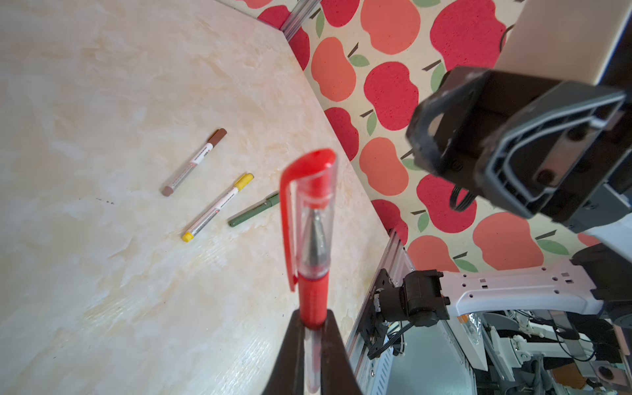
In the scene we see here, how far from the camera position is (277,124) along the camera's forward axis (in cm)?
49.2

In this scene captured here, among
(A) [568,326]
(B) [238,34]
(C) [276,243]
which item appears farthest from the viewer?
(A) [568,326]

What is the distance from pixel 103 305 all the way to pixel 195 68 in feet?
1.14

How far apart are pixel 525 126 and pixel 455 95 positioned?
0.04 metres

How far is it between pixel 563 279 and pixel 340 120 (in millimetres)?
623

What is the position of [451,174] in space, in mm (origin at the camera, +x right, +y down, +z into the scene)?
(101, -12, 158)

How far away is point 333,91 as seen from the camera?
2.446 ft

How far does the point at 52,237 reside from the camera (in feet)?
0.62

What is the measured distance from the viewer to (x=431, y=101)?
10.1 centimetres

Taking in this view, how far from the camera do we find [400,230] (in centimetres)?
76.3

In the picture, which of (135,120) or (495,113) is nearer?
(495,113)

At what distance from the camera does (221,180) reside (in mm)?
333

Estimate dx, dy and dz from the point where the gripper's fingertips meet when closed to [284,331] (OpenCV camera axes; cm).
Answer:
(-3.7, 13.4, 22.1)

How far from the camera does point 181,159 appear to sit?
0.983 feet

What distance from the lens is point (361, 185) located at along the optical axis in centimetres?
70.9

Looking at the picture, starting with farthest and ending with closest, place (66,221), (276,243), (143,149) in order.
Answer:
1. (276,243)
2. (143,149)
3. (66,221)

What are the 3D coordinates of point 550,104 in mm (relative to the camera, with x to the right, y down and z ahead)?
(99, -34, 92)

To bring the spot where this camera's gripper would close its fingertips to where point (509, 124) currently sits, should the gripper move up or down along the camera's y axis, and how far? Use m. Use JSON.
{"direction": "up", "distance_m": 0.075}

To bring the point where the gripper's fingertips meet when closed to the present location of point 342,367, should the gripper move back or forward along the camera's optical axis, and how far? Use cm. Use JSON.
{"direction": "back", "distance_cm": 3.1}

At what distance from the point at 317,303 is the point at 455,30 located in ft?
2.38

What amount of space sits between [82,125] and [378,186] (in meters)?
0.71

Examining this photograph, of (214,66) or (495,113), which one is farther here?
(214,66)

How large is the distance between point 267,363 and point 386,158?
61.3cm

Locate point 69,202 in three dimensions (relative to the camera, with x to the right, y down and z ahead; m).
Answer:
(-0.223, 0.009, 0.205)

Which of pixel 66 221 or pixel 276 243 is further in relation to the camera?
pixel 276 243

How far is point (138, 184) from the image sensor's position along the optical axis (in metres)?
0.25

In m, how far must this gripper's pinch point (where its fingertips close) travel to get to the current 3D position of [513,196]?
0.11
